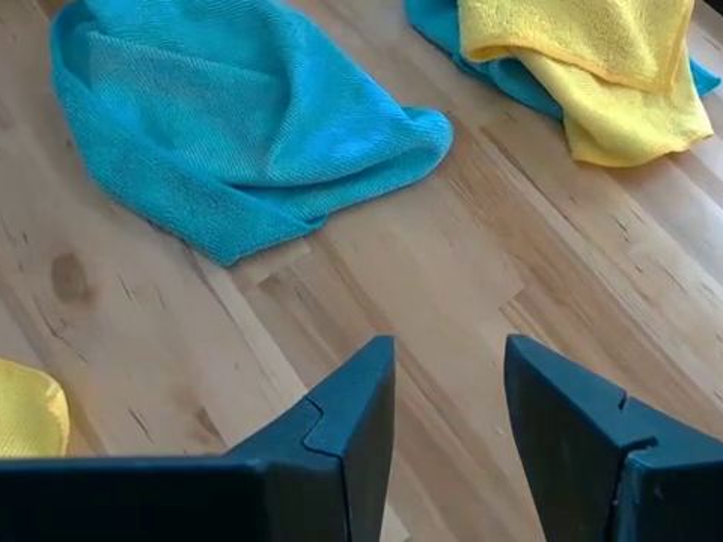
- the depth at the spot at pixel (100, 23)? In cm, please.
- I'd say 29.7 cm.
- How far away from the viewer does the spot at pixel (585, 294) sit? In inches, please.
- 10.4 in from the camera.
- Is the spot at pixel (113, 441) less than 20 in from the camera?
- Yes.
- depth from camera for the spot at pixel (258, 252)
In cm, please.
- 27.3 cm.
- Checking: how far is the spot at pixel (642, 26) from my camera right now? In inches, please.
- 11.1 in from the camera.
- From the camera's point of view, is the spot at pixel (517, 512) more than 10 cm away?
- Yes.
